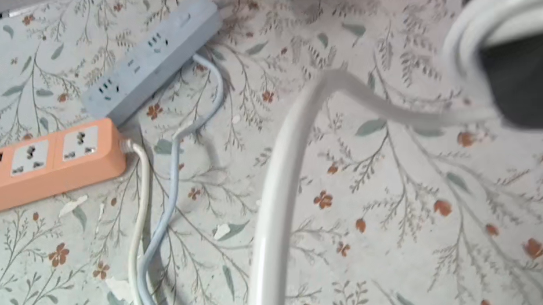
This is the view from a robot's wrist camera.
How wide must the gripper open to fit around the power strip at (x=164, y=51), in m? Somewhere near 0.049 meters.
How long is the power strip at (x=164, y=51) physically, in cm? It's about 17.3 centimeters long.
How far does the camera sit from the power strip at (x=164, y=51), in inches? 16.6 inches, roughly.
